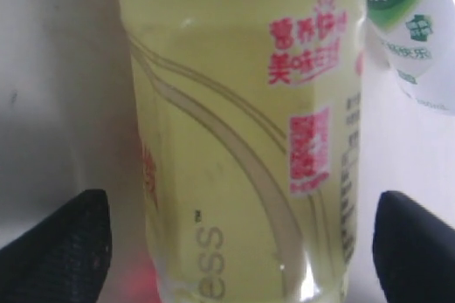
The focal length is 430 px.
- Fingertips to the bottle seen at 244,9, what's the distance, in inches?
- approx. 2.5 in
